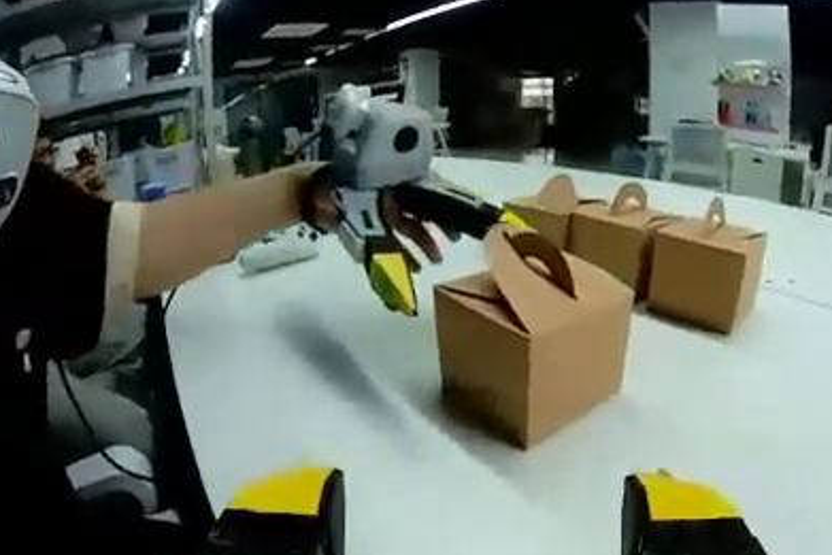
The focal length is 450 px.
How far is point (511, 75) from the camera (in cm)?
517.5
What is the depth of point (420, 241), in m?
0.404
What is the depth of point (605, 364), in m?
0.292
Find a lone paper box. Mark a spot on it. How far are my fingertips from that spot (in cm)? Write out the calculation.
Where the fingertips would meet: pixel (521, 448), depth: about 12.8 cm
Lone paper box: pixel (533, 345), depth: about 24.1 cm
Ahead = object depth - fingertip depth = 24.1 - 12.8 = 11.3 cm
Right of the fingertips: about 1.5 cm
Down from the fingertips: about -1.2 cm
Straight-line distance = sqrt(ahead^2 + right^2 + down^2) = sqrt(11.3^2 + 1.5^2 + (-1.2)^2) = 11.5 cm
